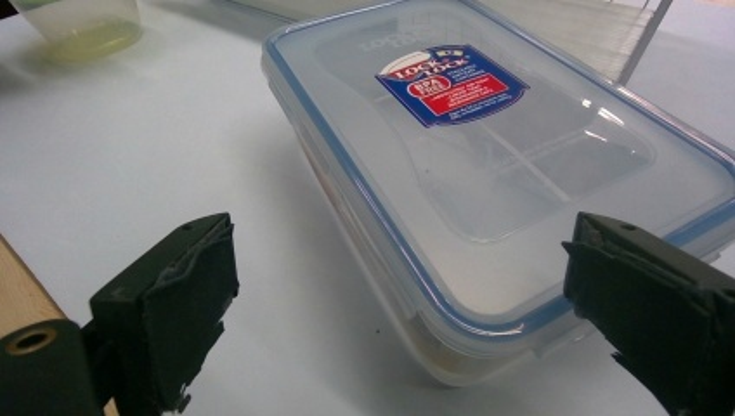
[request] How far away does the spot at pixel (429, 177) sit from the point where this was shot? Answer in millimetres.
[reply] The depth is 130 mm.
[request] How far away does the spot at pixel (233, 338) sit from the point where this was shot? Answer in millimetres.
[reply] The depth is 169 mm.
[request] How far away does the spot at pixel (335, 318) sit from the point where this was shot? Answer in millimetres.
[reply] The depth is 173 mm.
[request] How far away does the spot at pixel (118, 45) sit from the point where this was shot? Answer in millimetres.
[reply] The depth is 340 mm.
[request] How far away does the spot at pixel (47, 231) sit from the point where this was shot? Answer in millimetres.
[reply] The depth is 212 mm.
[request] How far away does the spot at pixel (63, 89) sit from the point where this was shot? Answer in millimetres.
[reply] The depth is 301 mm.
